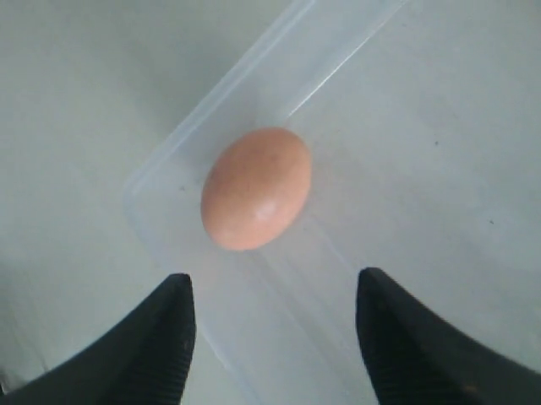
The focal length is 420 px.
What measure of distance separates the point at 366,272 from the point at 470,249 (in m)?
0.088

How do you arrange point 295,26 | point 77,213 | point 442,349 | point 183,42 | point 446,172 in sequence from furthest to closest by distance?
point 77,213, point 183,42, point 295,26, point 446,172, point 442,349

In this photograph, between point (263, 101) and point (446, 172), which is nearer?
point (446, 172)

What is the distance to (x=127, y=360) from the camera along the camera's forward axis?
7.5 centimetres

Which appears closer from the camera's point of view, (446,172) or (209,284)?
(446,172)

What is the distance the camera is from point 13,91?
275 millimetres

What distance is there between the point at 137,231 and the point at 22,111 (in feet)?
0.383

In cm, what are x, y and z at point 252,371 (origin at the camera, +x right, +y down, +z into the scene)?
(-0.9, 9.5, 21.4)

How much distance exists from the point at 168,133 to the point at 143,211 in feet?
0.154

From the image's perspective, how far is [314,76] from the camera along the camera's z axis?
20.3 centimetres

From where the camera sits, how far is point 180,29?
0.230m

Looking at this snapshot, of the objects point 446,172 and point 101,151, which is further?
point 101,151

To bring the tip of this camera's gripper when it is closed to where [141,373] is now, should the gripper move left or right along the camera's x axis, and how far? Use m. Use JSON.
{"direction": "left", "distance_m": 0.025}

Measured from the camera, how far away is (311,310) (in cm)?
20.3

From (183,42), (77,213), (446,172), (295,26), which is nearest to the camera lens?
(446,172)

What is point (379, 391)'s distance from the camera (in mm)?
103

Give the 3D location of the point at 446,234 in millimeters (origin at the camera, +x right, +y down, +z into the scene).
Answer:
(77, 22, 182)

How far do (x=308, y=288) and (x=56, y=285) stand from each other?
0.163m

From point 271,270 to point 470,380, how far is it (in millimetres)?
148

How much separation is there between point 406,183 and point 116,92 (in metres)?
0.171

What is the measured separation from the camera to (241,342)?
0.216m

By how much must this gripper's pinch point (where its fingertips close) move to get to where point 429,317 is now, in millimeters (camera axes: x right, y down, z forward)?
(32, -6, -32)

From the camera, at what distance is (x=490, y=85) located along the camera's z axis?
176 millimetres

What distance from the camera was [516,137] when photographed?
6.80 inches

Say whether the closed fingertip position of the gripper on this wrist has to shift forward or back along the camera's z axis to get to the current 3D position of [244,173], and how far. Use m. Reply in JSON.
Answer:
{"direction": "forward", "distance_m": 0.047}

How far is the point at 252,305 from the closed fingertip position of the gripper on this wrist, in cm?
9.8

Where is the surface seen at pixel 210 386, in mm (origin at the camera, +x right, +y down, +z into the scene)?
(-31, 107, 222)
